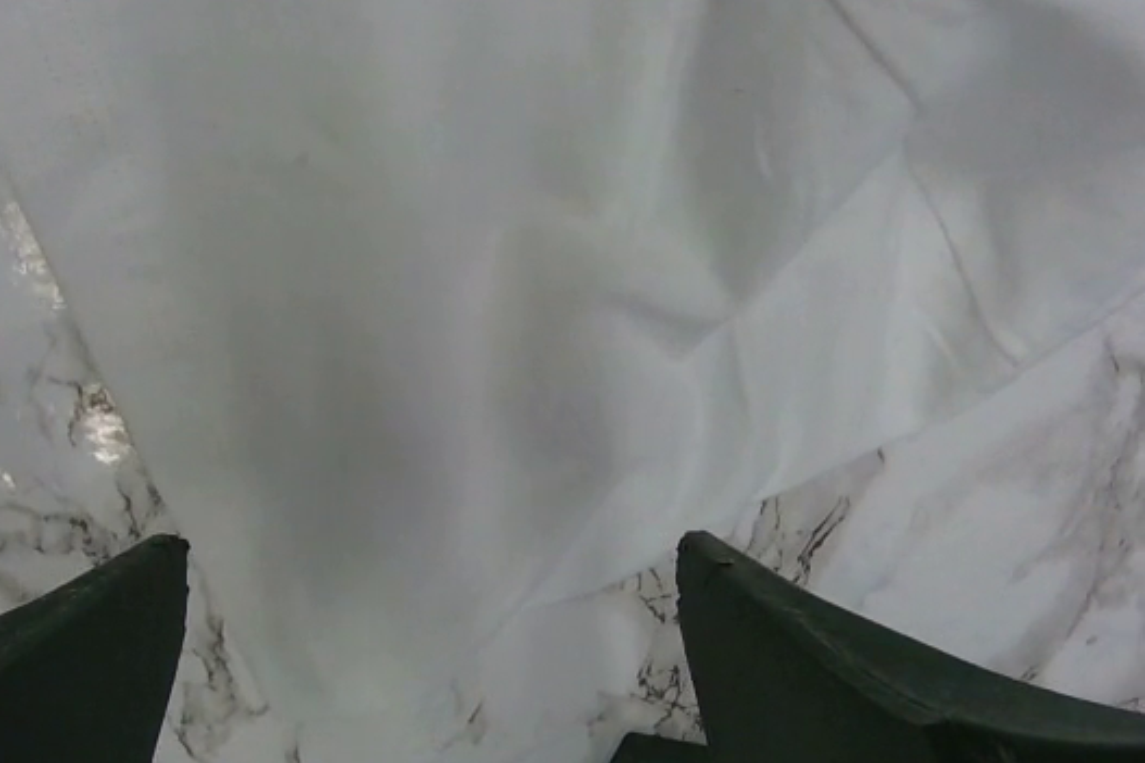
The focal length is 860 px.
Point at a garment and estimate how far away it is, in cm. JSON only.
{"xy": [492, 246], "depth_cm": 18.1}
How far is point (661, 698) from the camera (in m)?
0.242
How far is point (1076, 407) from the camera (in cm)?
22.6
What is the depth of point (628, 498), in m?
0.213
